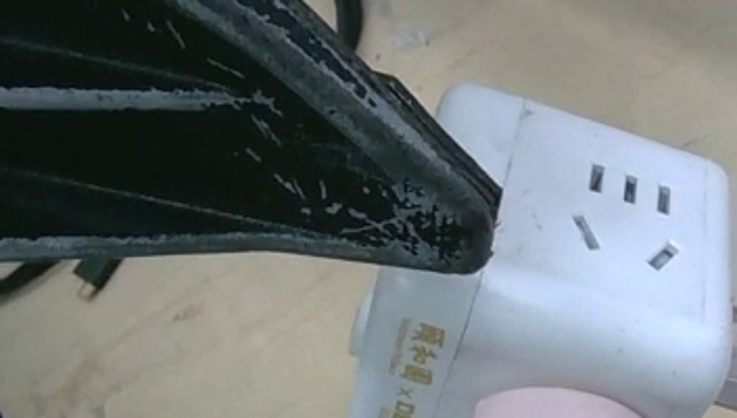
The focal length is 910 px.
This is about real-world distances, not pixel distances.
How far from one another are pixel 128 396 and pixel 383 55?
185 millimetres

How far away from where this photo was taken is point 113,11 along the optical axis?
10.6 cm

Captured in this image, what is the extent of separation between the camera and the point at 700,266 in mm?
144

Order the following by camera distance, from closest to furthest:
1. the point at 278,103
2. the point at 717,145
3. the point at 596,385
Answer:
1. the point at 278,103
2. the point at 596,385
3. the point at 717,145

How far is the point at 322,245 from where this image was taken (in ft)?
0.399

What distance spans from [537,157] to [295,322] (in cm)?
23.6

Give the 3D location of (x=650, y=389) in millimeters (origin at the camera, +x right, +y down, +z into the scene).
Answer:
(43, 28, 134)

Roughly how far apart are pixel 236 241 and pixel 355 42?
32.5 centimetres

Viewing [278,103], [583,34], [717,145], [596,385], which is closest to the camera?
[278,103]

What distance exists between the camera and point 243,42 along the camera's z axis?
105 millimetres

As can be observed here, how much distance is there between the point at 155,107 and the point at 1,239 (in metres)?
0.030

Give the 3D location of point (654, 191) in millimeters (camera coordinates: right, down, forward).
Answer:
(51, -4, 156)

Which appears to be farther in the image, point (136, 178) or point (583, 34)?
point (583, 34)

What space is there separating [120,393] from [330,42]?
330 mm

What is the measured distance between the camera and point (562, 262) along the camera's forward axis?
14.1 cm

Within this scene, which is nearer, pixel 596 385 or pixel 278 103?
pixel 278 103

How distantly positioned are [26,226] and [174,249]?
19 mm

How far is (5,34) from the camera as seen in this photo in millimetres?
112

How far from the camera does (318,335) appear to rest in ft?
1.215

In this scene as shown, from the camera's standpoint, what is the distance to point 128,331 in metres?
0.425

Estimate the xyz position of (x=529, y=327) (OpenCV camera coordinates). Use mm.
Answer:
(24, 18, 134)

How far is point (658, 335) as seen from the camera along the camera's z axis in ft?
0.437
